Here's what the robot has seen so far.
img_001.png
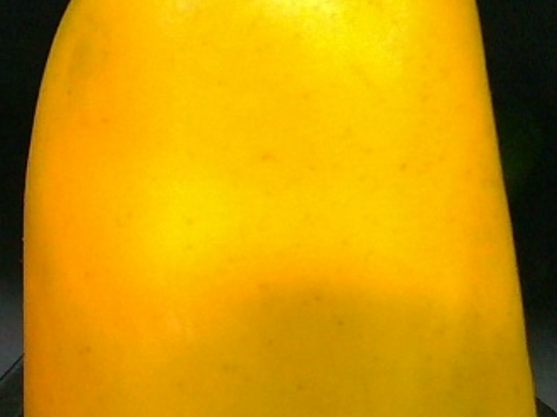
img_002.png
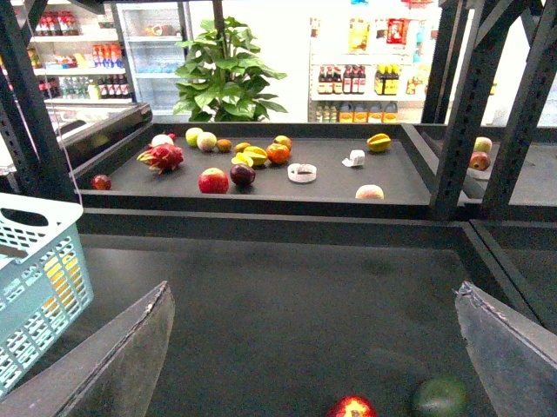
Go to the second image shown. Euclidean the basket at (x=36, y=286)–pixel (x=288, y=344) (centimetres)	40
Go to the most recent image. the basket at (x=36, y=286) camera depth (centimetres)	48
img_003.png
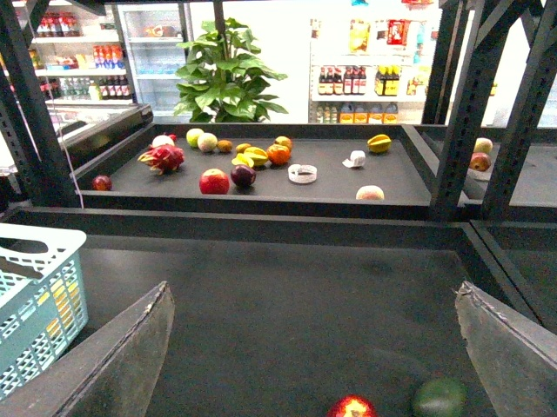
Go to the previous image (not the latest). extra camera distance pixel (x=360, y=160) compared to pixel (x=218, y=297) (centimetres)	51
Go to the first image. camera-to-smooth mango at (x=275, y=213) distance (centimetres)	6
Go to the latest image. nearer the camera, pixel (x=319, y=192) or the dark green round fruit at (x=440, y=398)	dark green round fruit at (x=440, y=398)
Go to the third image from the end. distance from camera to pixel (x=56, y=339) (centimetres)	7
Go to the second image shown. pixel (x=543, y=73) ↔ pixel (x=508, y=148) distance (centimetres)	15
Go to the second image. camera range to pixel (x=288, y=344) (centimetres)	61
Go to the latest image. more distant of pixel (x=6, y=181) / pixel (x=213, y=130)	pixel (x=213, y=130)
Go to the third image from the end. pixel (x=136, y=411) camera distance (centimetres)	6
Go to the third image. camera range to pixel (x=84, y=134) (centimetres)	119
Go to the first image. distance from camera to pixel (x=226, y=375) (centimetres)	6
